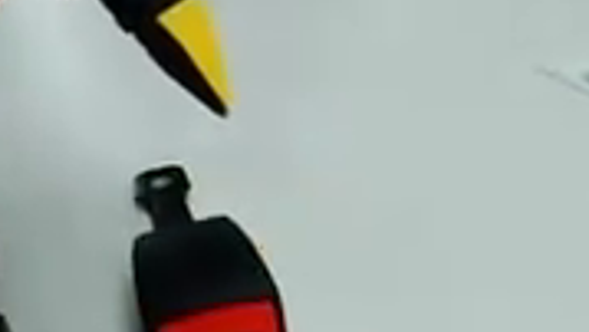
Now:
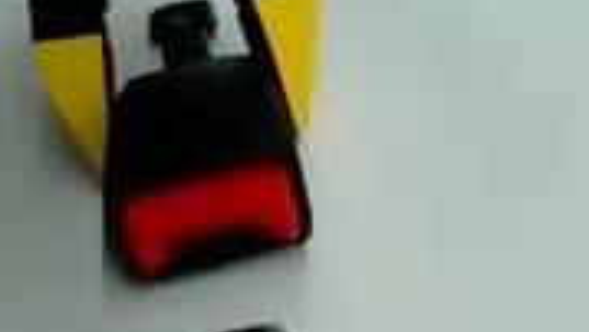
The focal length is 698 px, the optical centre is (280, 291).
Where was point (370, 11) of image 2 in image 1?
[285, 170]
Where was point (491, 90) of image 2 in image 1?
[393, 219]
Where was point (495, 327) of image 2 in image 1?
out of view
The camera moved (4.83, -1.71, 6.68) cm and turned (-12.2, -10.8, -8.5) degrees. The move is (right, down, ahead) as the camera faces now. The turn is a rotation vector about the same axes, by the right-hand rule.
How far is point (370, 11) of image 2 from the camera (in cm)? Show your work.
In image 1: (285, 170)
Lens distortion: too large to triangulate
Depth by eye ≈ 27.9 cm
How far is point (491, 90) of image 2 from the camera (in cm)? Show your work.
In image 1: (393, 219)
Lens distortion: too large to triangulate
Depth by eye ≈ 23.5 cm
